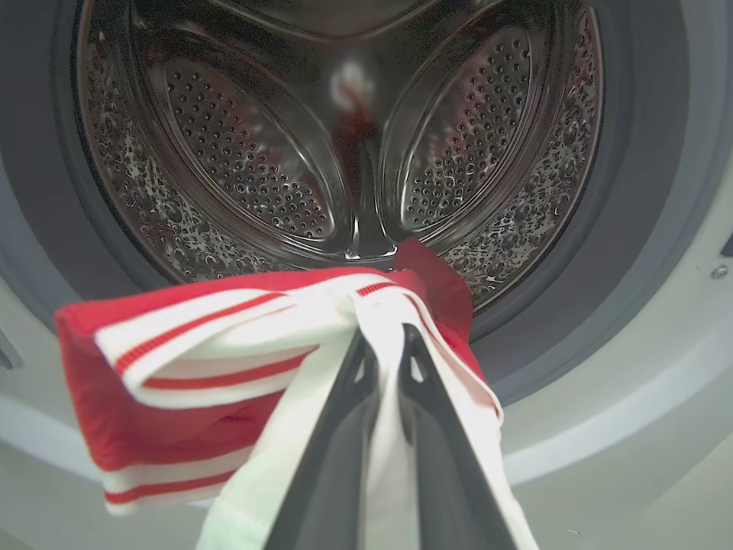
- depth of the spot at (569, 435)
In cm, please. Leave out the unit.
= 24.4
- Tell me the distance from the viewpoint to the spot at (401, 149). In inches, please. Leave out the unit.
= 17.6
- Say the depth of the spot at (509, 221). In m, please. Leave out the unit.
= 0.436
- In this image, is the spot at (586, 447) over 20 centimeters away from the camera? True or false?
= true
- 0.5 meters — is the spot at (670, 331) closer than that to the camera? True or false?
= true
